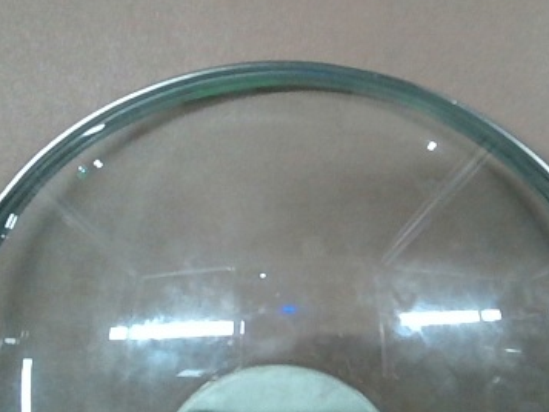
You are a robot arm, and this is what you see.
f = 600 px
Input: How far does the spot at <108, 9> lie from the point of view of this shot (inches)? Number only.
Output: 8.1
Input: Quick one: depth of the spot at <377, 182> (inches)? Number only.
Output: 7.7
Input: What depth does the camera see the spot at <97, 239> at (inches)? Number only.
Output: 8.2
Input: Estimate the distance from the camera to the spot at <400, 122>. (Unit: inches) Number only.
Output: 7.7
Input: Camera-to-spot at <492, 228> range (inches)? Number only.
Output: 7.6
